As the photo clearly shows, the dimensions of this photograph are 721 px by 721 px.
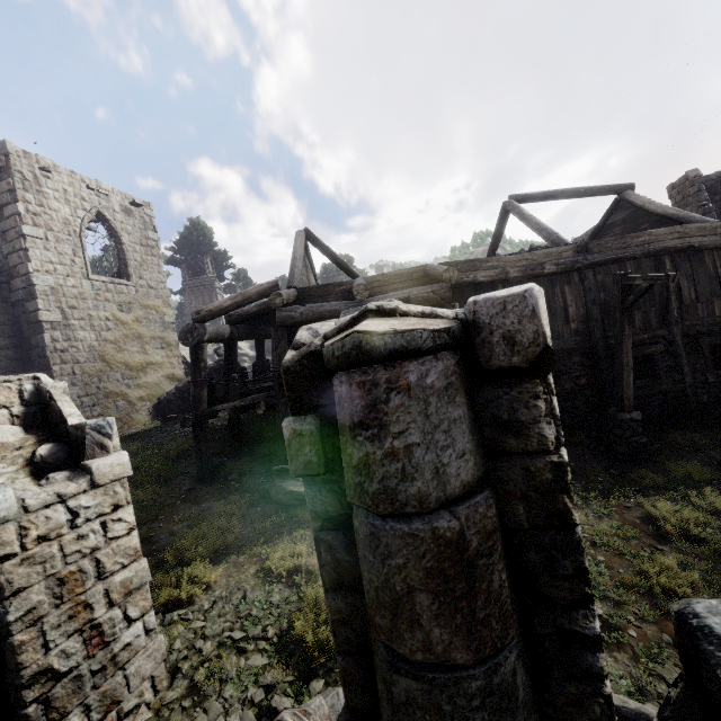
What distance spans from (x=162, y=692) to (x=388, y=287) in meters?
9.95

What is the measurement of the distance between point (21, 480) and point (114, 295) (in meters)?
13.8

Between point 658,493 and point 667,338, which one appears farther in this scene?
point 667,338

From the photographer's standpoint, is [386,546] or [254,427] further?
[254,427]

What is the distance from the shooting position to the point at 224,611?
5.47 metres

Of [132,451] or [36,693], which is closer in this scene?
[36,693]

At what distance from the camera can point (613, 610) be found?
515 centimetres

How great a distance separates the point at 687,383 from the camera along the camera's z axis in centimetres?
1116

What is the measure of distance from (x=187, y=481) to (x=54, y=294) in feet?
29.7

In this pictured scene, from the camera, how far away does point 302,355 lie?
190 centimetres

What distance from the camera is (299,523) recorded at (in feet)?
24.5

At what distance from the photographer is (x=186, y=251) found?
4350 centimetres

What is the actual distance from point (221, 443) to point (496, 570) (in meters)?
12.4

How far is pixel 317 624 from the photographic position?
5.09 metres

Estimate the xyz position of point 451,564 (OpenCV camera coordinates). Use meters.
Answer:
(0.35, 0.79, 1.39)

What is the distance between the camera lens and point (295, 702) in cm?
414

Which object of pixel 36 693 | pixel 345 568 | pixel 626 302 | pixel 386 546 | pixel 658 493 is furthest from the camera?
pixel 626 302

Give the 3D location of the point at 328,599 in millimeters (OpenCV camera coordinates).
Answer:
(-174, 1296, 1952)

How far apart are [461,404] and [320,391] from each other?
732 millimetres

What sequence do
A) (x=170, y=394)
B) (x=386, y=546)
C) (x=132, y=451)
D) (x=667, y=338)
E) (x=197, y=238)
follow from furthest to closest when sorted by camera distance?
1. (x=197, y=238)
2. (x=170, y=394)
3. (x=132, y=451)
4. (x=667, y=338)
5. (x=386, y=546)

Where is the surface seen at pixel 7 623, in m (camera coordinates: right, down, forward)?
(-3.18, 2.37, 3.25)

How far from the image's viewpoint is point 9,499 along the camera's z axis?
336 centimetres

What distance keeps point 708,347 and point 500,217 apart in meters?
9.12
